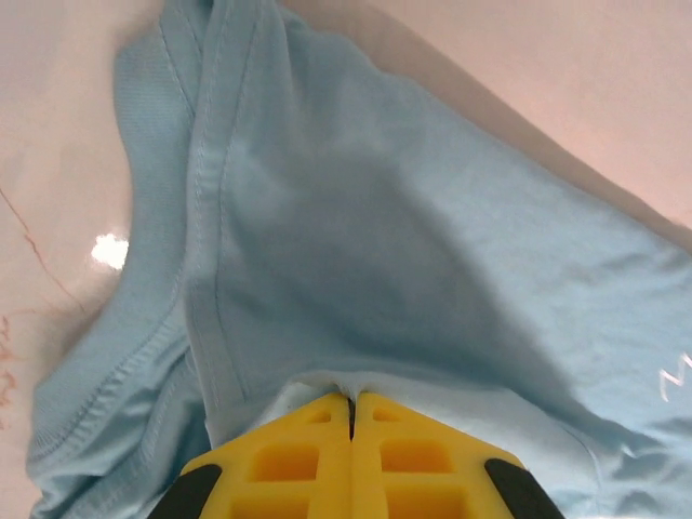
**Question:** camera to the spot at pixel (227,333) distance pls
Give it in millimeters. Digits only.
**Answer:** 134

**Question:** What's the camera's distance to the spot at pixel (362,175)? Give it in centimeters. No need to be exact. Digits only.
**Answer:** 13

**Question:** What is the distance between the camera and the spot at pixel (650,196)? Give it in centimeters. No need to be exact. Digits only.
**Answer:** 15

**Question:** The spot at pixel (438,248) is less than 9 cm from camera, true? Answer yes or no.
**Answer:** No

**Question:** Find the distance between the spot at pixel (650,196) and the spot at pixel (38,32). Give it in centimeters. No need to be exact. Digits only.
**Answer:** 19

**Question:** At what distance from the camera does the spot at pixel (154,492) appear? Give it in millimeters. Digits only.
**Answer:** 158

